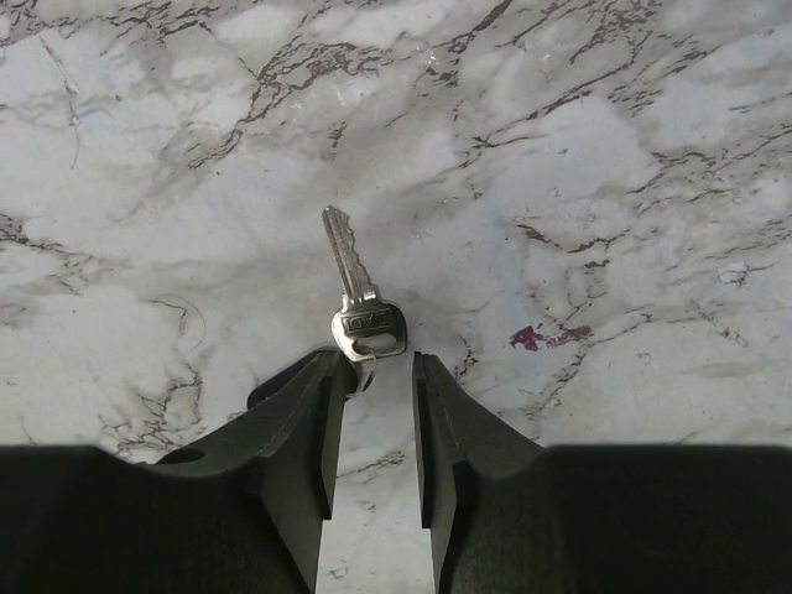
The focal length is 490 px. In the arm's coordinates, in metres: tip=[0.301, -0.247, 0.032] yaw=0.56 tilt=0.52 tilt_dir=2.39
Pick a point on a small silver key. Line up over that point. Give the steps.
Small silver key: at (369, 327)
Where the gripper would land: (384, 346)
Offset right in the picture ~ -0.005 m
Offset up in the picture ~ 0.008 m
Picture right, in the arm's axes = (cos(yaw), sin(yaw)) = (cos(0.56), sin(0.56)) = (0.847, 0.531)
Picture up, in the arm's axes = (-sin(yaw), cos(yaw)) = (-0.531, 0.847)
Move = offset right * picture right + offset up * picture up = -0.005 * (0.847, 0.531) + 0.008 * (-0.531, 0.847) = (-0.008, 0.004) m
Goal = tip + move = (0.301, -0.247) + (-0.008, 0.004) = (0.293, -0.243) m
Length of the move = sqrt((-0.008)**2 + 0.004**2) = 0.009 m
Lined up before the move (within 0.02 m)? 0.009 < 0.02, so yes
